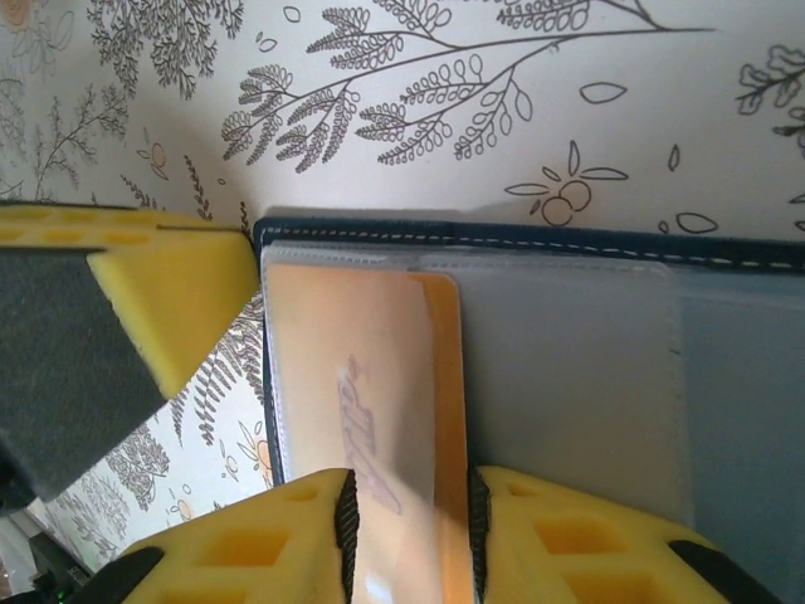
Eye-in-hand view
Should the operator aim the camera further left or right to frame the card holder at (635, 361) in the middle?
=> right
Which way should the gripper drift, right or left, to steer clear of the card holder at (635, 361)?
=> left
